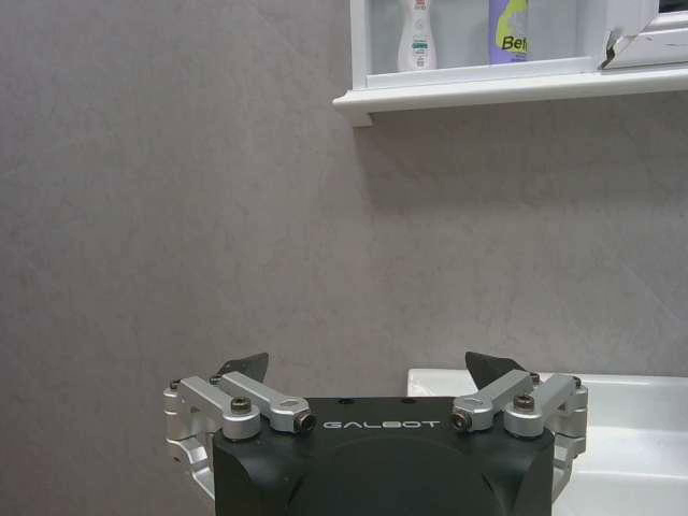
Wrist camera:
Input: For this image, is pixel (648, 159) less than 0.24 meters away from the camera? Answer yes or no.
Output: No
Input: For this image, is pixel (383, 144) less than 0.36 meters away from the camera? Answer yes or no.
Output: No
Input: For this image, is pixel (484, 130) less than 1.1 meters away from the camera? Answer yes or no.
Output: Yes
